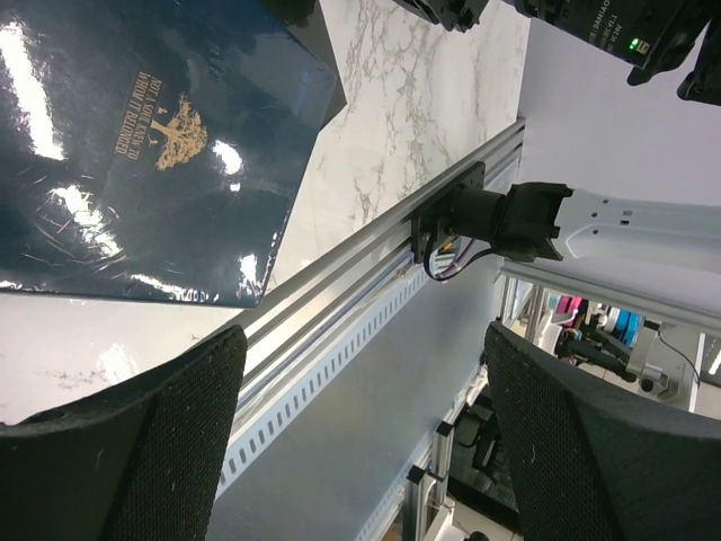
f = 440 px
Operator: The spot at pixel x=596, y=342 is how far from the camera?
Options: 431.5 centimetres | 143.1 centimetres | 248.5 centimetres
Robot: 143.1 centimetres
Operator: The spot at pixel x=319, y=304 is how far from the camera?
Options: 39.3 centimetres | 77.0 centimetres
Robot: 39.3 centimetres
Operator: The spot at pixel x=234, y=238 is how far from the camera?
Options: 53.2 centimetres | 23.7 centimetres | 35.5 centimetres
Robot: 23.7 centimetres
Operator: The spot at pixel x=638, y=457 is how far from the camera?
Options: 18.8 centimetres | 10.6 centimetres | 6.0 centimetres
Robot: 6.0 centimetres
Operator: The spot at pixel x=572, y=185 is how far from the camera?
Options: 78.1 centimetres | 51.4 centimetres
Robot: 78.1 centimetres
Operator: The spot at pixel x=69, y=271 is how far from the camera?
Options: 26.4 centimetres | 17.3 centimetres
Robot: 17.3 centimetres
